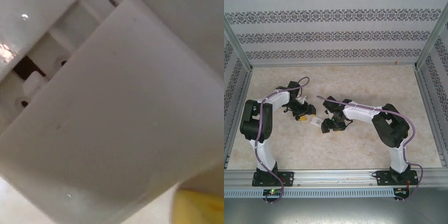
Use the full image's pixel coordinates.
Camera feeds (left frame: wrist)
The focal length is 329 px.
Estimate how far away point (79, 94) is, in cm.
6.9
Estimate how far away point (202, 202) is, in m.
0.081
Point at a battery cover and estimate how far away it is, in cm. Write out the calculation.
Position in the image: (119, 130)
Edge pixels: (54, 75), (173, 183)
Span in pixels = √((173 - 54)² + (183 - 75)²) = 161 px
Physical span ≈ 3.5 cm
Distance = focal length × physical span / span in pixels = 329 × 3.5 / 161 = 7.2 cm
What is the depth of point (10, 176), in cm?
8.0
